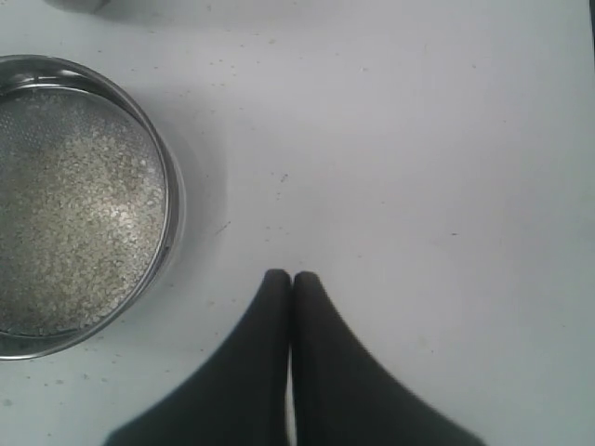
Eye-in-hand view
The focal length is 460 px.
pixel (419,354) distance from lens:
35.9 cm
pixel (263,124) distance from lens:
39.0 cm
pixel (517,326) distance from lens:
36.2 cm
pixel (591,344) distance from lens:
35.9 cm
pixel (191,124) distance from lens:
39.1 cm
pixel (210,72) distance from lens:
39.9 cm
